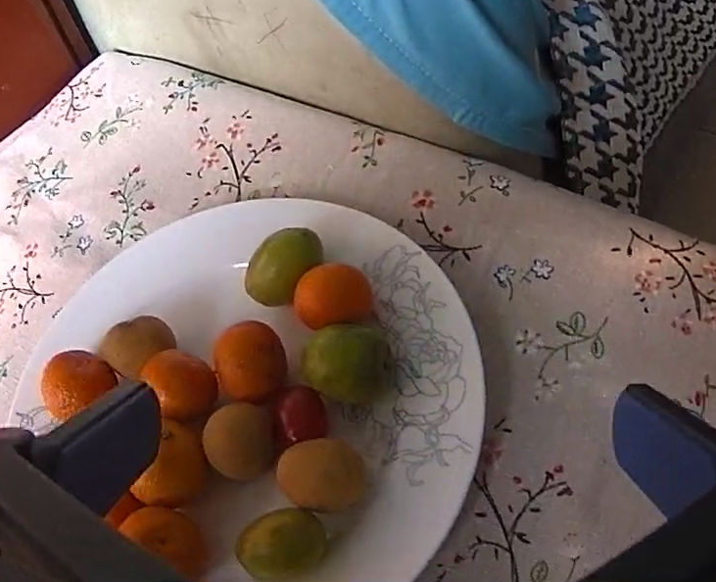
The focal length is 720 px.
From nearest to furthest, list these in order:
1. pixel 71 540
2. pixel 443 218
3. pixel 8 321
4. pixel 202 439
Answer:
pixel 71 540, pixel 202 439, pixel 443 218, pixel 8 321

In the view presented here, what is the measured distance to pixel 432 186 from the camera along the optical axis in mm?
319

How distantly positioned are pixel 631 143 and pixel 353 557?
27.9 centimetres

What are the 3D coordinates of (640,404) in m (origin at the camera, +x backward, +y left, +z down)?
(-0.115, -0.047, 0.020)

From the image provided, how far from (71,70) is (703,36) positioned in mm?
506

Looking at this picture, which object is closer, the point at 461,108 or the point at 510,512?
the point at 510,512

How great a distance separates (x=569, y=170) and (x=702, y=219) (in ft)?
1.259

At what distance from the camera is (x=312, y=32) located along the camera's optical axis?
32.7 centimetres

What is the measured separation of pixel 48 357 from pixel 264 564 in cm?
14.9

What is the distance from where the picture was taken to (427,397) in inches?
10.13

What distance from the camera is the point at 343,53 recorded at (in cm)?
32.4

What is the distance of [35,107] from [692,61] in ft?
1.709

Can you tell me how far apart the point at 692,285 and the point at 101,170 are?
31.4 cm

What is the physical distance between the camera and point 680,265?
0.268 metres

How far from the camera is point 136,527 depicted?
0.766 ft

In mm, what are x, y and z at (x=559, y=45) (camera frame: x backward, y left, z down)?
(-340, -101, -121)

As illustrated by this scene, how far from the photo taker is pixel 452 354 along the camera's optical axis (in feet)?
0.858

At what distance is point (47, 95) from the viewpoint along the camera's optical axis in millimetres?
462

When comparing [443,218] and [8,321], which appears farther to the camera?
[8,321]

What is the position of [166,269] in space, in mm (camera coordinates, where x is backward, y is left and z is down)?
(-327, 88, -9)

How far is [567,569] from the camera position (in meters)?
0.222

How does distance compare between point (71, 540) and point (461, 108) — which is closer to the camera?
point (71, 540)

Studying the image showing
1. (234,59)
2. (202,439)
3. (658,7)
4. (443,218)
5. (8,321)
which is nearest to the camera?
(202,439)
